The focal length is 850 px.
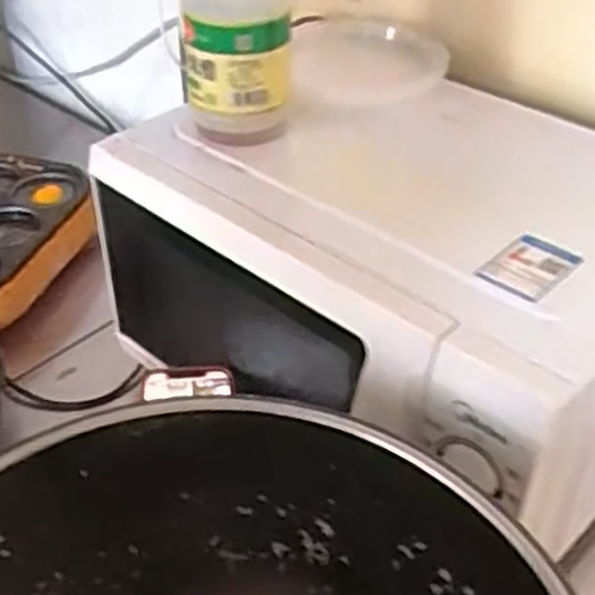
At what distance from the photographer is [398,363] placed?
555 millimetres

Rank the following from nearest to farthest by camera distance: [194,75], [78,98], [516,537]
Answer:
[516,537]
[194,75]
[78,98]

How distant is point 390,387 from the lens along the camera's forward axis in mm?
571

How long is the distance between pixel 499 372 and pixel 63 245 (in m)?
0.665

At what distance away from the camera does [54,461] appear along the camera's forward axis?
0.494m

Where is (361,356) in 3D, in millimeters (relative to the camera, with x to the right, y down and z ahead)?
(44, 41, 589)

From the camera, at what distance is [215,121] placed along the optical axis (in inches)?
27.82

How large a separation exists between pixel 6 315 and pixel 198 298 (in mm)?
222

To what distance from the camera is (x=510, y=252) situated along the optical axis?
1.964 feet

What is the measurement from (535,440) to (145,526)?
25.9 cm

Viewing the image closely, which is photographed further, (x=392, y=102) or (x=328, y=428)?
(x=392, y=102)

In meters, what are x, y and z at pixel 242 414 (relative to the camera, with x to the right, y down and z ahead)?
(-0.034, 0.071, 0.513)

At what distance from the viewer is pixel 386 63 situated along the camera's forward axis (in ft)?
2.669

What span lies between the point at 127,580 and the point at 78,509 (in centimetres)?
9.4

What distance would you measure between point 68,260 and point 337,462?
2.021ft

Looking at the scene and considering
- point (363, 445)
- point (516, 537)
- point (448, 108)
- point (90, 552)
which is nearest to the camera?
point (516, 537)

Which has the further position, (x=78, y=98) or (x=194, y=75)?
(x=78, y=98)

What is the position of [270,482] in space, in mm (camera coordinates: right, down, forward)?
(-18, 121, 551)

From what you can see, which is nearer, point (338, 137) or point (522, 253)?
point (522, 253)

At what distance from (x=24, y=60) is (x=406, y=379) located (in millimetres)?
1141

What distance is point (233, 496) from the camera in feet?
1.840

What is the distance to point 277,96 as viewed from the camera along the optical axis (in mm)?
691

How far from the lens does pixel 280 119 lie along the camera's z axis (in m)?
0.720
